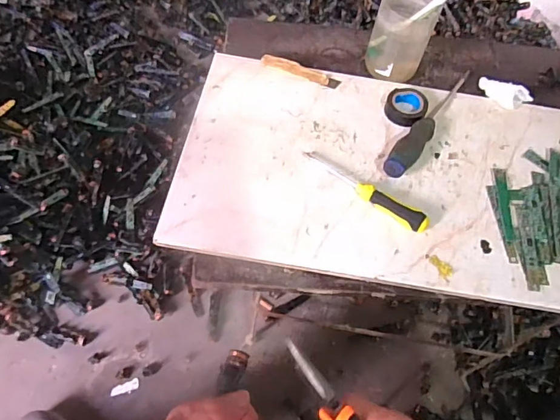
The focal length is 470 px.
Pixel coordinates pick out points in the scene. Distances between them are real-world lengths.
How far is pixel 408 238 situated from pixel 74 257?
644 millimetres

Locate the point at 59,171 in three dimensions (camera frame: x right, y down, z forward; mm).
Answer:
(-430, -75, 919)

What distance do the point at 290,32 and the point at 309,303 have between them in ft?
1.634

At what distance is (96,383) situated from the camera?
80.2cm

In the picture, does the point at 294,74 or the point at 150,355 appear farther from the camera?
the point at 150,355

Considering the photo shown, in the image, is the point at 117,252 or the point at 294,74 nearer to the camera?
the point at 294,74

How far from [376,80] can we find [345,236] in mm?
247

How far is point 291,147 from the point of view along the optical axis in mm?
552

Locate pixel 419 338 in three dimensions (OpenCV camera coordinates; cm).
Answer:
(26.1, 24.1, 88.1)

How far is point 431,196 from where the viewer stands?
54.0cm

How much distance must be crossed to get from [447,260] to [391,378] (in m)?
0.436

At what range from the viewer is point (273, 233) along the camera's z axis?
1.609ft

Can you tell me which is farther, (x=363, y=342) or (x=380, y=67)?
(x=363, y=342)

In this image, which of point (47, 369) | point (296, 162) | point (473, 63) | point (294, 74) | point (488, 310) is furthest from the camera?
point (488, 310)

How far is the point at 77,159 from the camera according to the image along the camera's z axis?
94.7 cm

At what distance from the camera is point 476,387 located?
84.0cm

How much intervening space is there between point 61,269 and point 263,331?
15.36 inches

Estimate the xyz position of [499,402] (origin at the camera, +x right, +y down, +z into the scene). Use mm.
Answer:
(388, 339, 831)

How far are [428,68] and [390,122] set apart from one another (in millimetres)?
132

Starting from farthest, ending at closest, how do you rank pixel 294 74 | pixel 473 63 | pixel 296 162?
pixel 473 63 > pixel 294 74 > pixel 296 162

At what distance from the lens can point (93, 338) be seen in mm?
840

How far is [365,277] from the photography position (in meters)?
0.482

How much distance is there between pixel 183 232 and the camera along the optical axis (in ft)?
1.568
